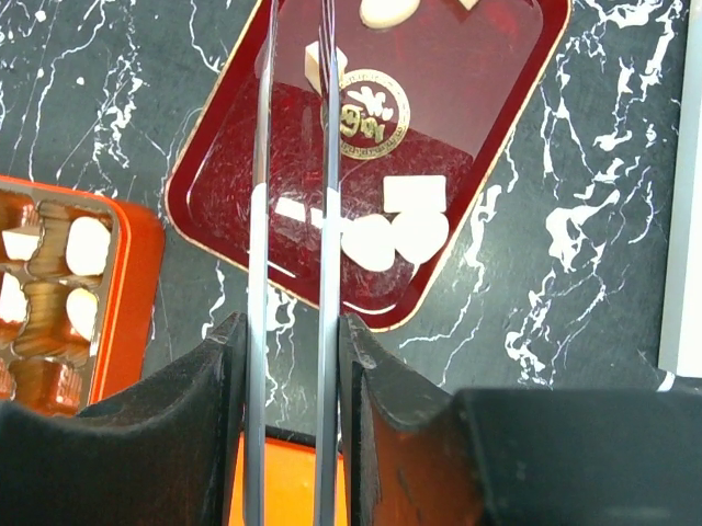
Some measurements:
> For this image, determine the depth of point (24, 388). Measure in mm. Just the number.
250
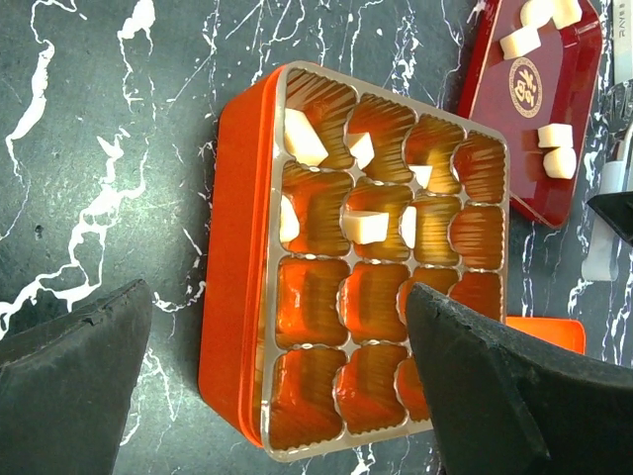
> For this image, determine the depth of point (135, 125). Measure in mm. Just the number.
210
